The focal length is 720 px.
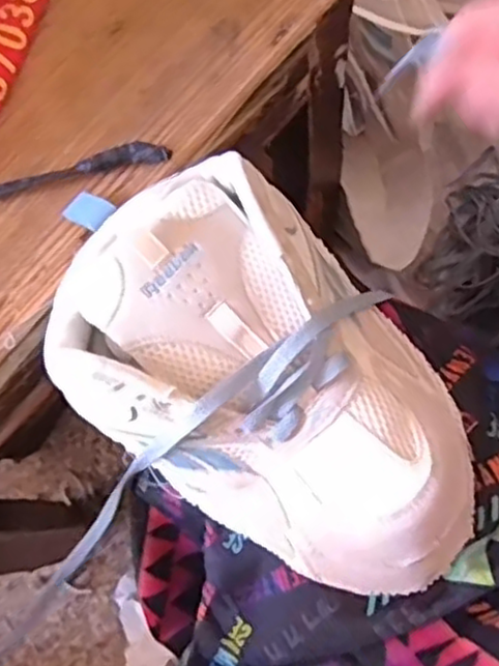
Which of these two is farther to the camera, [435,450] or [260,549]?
[260,549]

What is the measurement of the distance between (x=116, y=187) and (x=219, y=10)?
0.120m

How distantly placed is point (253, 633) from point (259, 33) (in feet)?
1.051

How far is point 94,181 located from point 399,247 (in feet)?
1.270

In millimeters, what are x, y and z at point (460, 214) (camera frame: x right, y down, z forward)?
(234, -131, 771)

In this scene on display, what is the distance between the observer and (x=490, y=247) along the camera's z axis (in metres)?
0.694

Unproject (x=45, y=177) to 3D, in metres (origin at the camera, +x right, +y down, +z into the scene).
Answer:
(-0.104, -0.080, 0.370)

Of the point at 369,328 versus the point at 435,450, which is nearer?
the point at 435,450

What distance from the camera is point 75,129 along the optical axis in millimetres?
377

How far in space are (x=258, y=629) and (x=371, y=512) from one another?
0.356 ft

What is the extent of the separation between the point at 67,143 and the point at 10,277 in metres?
0.075

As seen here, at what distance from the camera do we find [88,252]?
33.8 centimetres

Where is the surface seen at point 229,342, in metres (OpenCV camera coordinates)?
(-0.008, 0.003, 0.322)

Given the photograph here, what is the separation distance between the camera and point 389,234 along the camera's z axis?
69.4cm

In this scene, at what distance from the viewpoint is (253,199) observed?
0.313m

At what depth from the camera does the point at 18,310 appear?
0.363m

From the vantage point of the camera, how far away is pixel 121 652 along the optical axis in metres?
0.760

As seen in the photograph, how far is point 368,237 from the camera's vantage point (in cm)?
65.8

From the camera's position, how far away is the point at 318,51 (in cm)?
42.3

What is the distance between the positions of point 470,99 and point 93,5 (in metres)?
0.218

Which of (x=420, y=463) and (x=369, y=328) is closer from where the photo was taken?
(x=420, y=463)
